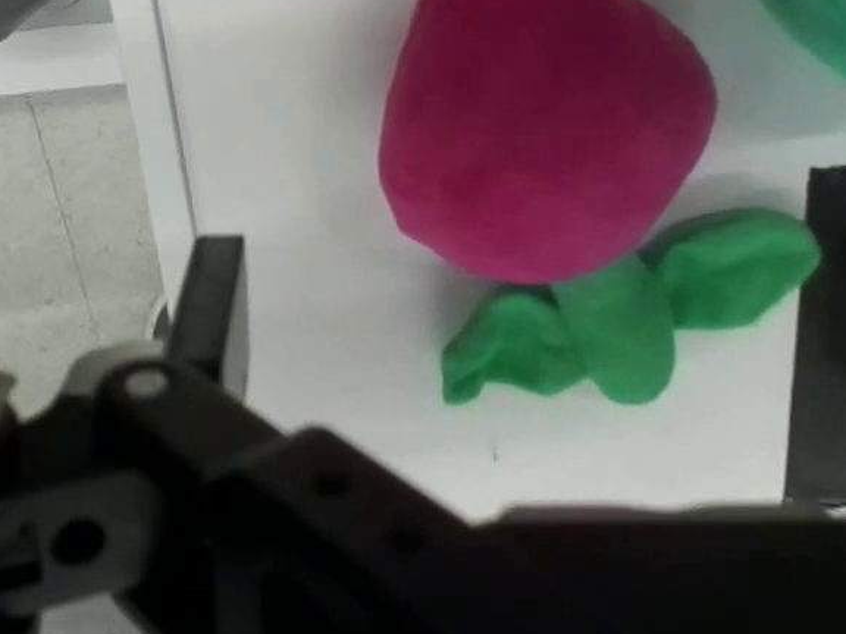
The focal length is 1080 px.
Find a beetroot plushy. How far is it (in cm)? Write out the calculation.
Location: (548, 119)
Edge pixels: (416, 240), (705, 65)
Size in pixels = √((705 − 416)² + (240 − 65)²) = 338 px
Physical size ≈ 6.2 cm
Depth = focal length × physical size ÷ size in pixels = 1080 × 6.2 ÷ 338 = 19.8 cm
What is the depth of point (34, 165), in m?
1.116
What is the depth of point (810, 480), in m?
0.254
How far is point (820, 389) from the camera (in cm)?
24.6
